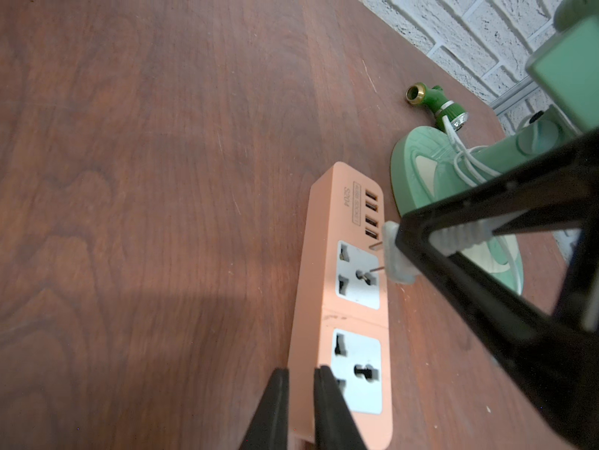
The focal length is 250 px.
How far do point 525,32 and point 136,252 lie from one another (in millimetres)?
746

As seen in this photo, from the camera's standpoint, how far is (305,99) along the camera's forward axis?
232 mm

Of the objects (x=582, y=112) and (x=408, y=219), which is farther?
(x=582, y=112)

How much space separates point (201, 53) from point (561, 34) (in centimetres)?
26.1

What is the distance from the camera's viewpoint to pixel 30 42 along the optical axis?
13.2cm

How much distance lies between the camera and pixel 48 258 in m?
0.10

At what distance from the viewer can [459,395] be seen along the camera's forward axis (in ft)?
0.64

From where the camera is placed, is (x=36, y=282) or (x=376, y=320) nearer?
(x=36, y=282)

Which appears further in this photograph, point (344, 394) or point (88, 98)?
point (88, 98)

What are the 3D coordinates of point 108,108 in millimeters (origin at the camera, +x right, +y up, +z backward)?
(-103, 59, -139)

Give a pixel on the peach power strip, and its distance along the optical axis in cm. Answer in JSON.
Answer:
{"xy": [323, 248], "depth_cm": 14.5}

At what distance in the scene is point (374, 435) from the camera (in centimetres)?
11.4

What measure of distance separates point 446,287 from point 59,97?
7.70 inches

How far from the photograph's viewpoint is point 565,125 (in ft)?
0.65

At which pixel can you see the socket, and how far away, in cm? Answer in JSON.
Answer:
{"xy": [358, 277], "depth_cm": 14.8}

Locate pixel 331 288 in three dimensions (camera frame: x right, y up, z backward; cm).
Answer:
(1.7, -3.2, -13.2)

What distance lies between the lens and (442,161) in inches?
10.76

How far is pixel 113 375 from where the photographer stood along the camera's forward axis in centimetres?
10.1

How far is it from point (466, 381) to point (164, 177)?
0.27 m
